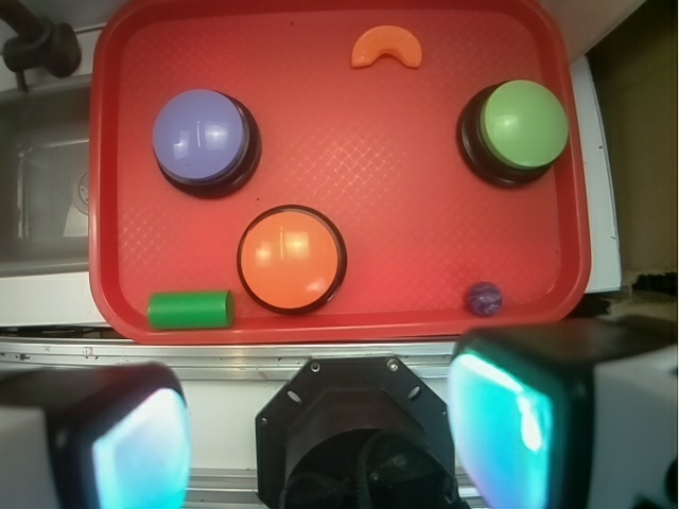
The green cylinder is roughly 29mm across.
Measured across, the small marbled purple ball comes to 27mm.
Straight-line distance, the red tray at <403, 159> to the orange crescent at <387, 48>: 96mm.
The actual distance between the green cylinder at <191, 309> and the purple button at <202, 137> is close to 129mm.
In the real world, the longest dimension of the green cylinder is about 65mm.
